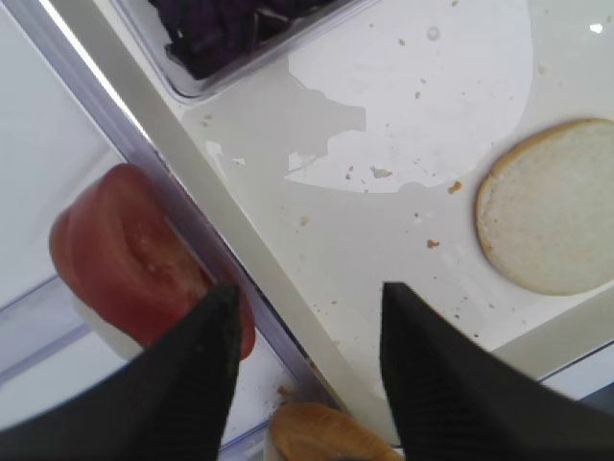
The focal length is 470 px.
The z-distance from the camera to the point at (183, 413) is 71 mm.
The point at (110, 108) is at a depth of 204 mm.
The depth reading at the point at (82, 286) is 158 mm.
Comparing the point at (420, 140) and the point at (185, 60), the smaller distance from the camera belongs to the point at (185, 60).
